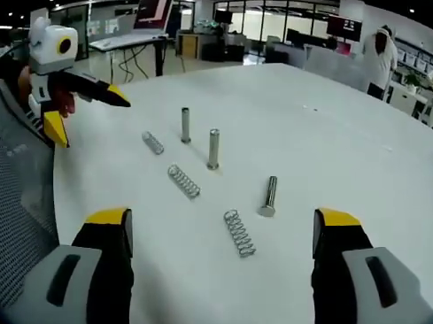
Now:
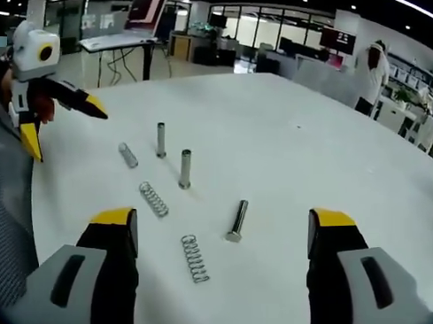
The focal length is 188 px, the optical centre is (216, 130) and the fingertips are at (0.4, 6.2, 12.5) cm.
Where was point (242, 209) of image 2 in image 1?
[272, 184]
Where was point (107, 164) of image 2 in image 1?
[132, 152]
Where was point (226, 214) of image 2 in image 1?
[257, 190]
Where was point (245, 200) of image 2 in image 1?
[274, 176]
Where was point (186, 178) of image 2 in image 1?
[214, 159]
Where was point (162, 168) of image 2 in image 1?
[188, 153]
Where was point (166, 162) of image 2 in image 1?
[192, 147]
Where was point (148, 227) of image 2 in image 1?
[180, 209]
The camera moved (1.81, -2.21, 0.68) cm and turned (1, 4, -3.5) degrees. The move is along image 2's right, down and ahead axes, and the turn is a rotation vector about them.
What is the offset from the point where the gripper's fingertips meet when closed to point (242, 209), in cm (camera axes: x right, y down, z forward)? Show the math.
In image 1: (272, 184)
Lens distortion: too large to triangulate
Depth ≈ 21.7 cm
Right of the camera ≈ 3.2 cm
Down from the camera ≈ 9.8 cm
Offset = (right, down, depth) − fingertips = (3.2, 9.8, 21.7) − (0.4, 6.2, 12.5) = (2.8, 3.6, 9.2) cm
Between the fingers? no
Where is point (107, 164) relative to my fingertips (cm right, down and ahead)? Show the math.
In image 1: (132, 152)
Lens distortion: too large to triangulate
Depth ≈ 25.2 cm
Right of the camera ≈ -16.8 cm
Down from the camera ≈ 5.2 cm
Offset = (right, down, depth) − fingertips = (-16.8, 5.2, 25.2) − (0.4, 6.2, 12.5) = (-17.2, -1.0, 12.7) cm
Between the fingers? no
